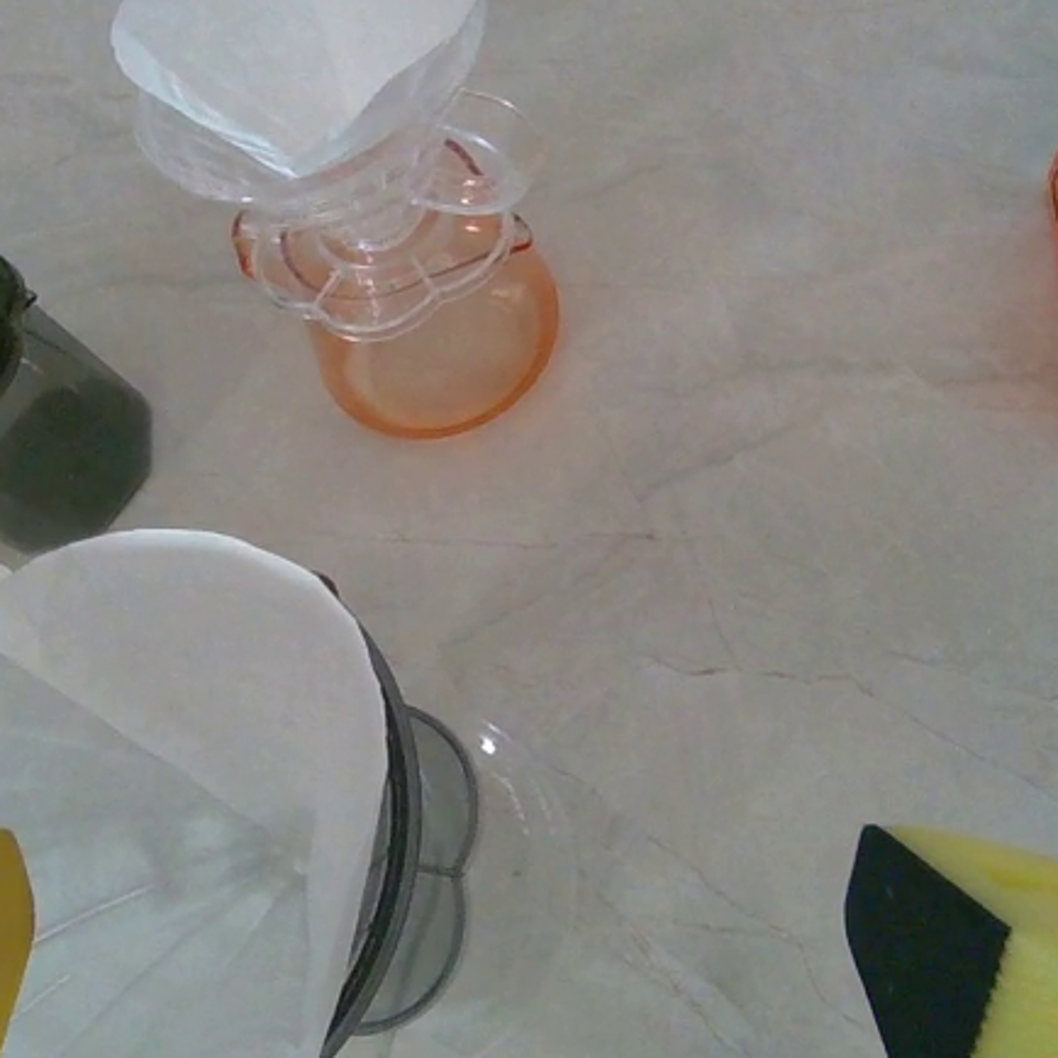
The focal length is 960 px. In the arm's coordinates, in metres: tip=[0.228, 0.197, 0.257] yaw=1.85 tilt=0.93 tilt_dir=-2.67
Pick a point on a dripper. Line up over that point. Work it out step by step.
Dripper: pixel (403, 834)
Where the gripper would land: (625, 944)
Error right in the image ≈ -0.021 m
Error up in the image ≈ 0.012 m
Image right, in the arm's axes = (cos(yaw), sin(yaw)) = (cos(1.85), sin(1.85)) = (-0.276, 0.961)
Image up, in the arm's axes = (-sin(yaw), cos(yaw)) = (-0.961, -0.276)
Move = error right × image right + error up × image up = -0.021 × (-0.276, 0.961) + 0.012 × (-0.961, -0.276) = (-0.006, -0.023) m
New position = tip + move = (0.228, 0.197) + (-0.006, -0.023) = (0.222, 0.174) m
Distance to move = √((-0.006)² + (-0.023)²) = 0.024 m
Lined up before the move (within 0.02 m)? 0.024 ≥ 0.02, so no
